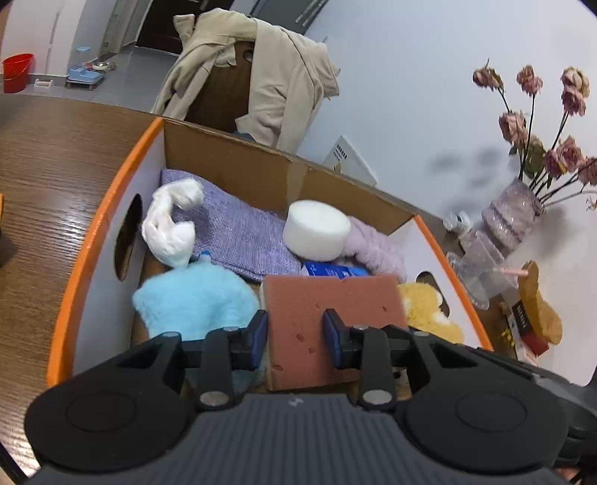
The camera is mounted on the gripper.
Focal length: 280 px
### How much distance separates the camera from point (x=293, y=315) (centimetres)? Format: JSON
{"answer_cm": 15.3}

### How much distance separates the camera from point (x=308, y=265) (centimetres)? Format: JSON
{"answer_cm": 24.9}

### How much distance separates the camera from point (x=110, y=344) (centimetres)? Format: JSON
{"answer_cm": 11.3}

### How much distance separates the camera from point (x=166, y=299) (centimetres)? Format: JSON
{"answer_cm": 14.2}

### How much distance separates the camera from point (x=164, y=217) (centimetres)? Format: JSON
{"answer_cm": 16.0}

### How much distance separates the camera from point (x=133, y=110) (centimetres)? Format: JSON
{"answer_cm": 31.9}

